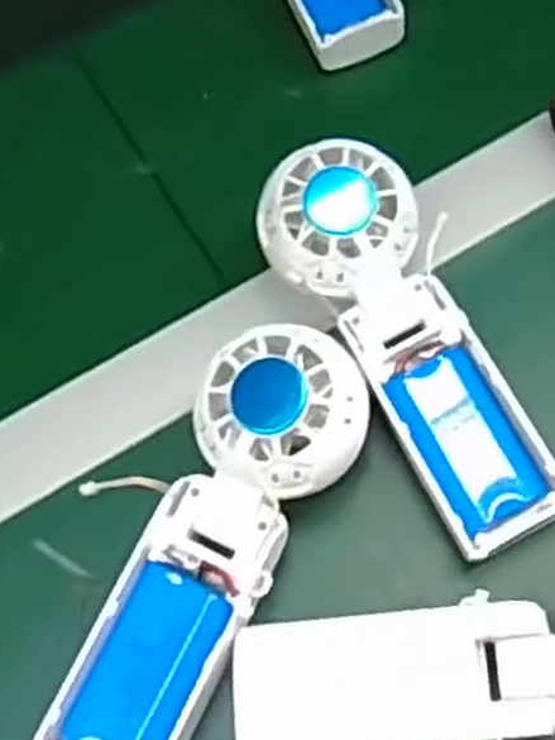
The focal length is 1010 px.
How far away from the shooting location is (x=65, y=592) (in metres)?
0.404

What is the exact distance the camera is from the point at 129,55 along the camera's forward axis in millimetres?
502

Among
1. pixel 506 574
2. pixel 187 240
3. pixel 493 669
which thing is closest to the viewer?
pixel 493 669

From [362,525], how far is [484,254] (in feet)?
0.418

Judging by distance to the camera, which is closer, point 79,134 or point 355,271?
point 355,271

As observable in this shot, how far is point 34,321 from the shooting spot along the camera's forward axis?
0.484 meters

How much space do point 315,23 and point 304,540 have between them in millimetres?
241

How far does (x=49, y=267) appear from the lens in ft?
1.593

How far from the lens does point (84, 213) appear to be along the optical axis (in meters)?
0.486

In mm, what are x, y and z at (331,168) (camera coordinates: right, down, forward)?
(21, -79, 392)

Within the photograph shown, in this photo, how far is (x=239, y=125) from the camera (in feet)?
1.620

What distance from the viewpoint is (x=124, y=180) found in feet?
1.596

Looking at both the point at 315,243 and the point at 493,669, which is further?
the point at 315,243

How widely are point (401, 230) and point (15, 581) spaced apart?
0.203 meters

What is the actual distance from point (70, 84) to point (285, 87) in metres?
0.104

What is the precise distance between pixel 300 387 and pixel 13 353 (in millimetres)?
177

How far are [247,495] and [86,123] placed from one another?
0.219 m

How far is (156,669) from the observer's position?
370 millimetres

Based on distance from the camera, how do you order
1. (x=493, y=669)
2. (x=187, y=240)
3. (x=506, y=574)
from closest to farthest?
1. (x=493, y=669)
2. (x=506, y=574)
3. (x=187, y=240)

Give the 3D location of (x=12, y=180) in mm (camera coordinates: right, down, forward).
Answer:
(-126, -91, 490)

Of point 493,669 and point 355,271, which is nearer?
point 493,669

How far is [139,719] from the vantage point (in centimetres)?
36.6

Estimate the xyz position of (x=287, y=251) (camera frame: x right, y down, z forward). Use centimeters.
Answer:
(0.4, -4.7, 39.5)
